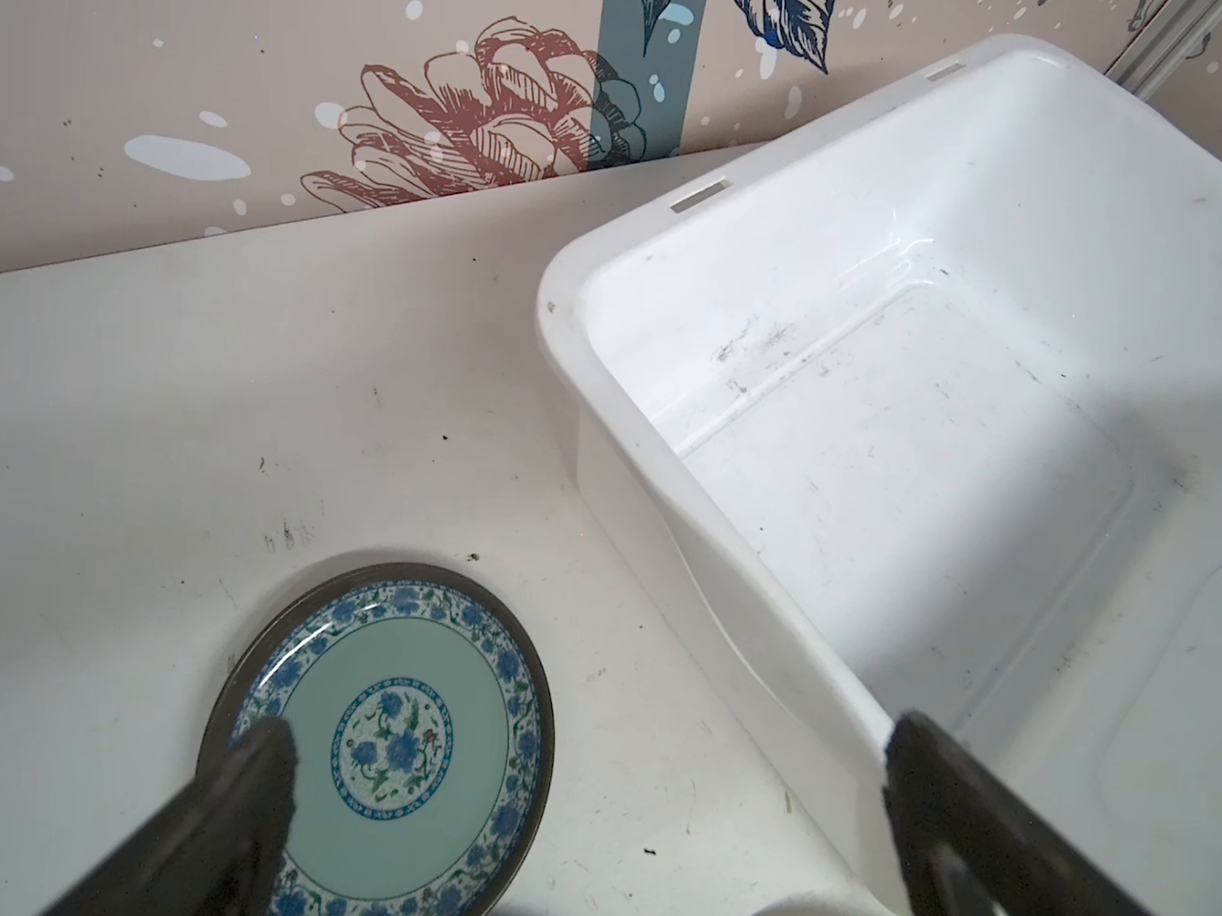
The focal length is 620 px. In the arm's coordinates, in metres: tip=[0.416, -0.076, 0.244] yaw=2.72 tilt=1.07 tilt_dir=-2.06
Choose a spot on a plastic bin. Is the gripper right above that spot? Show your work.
Plastic bin: at (951, 471)
Spot straight below the gripper: (522, 810)
Gap right in the image ≈ 0.268 m
Gap up in the image ≈ 0.170 m
Image right, in the arm's axes = (cos(yaw), sin(yaw)) = (cos(2.72), sin(2.72)) = (-0.912, 0.409)
Image up, in the arm's axes = (-sin(yaw), cos(yaw)) = (-0.409, -0.912)
Move = gap right × image right + gap up × image up = 0.268 × (-0.912, 0.409) + 0.170 × (-0.409, -0.912) = (-0.314, -0.045) m
New position = tip + move = (0.416, -0.076) + (-0.314, -0.045) = (0.102, -0.121) m
Length of the move = √((-0.314)² + (-0.045)²) = 0.317 m
Lined up (within 0.02 m)? 0.317 ≥ 0.02, so no
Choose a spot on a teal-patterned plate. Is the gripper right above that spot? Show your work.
Teal-patterned plate: at (392, 738)
Spot straight below the gripper: (522, 810)
Gap right in the image ≈ -0.062 m
Gap up in the image ≈ 0.027 m
Image right, in the arm's axes = (cos(yaw), sin(yaw)) = (cos(2.72), sin(2.72)) = (-0.912, 0.409)
Image up, in the arm's axes = (-sin(yaw), cos(yaw)) = (-0.409, -0.912)
Move = gap right × image right + gap up × image up = -0.062 × (-0.912, 0.409) + 0.027 × (-0.409, -0.912) = (0.046, -0.050) m
New position = tip + move = (0.416, -0.076) + (0.046, -0.050) = (0.462, -0.126) m
Length of the move = √(0.046² + (-0.050)²) = 0.068 m
Lined up (within 0.02 m)? 0.068 ≥ 0.02, so no
